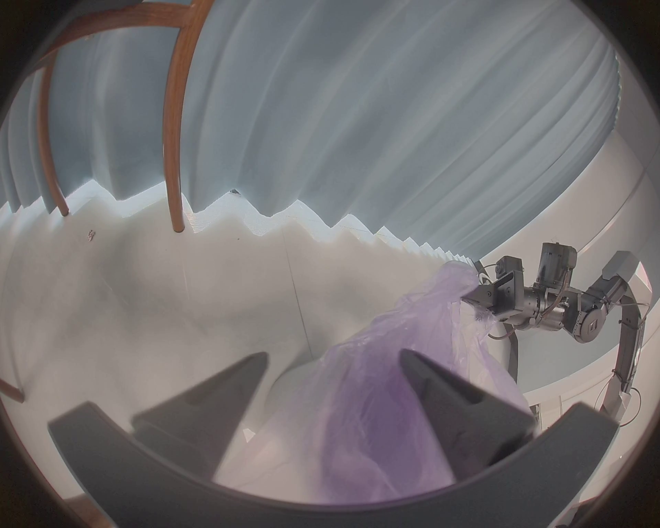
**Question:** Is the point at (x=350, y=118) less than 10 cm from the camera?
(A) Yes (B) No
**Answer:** (B)

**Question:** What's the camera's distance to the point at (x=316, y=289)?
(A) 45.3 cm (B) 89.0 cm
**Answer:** (A)

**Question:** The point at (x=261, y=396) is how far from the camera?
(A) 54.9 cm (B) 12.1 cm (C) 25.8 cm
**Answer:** (C)

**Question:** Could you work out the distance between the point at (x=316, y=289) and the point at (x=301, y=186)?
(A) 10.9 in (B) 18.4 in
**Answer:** (A)

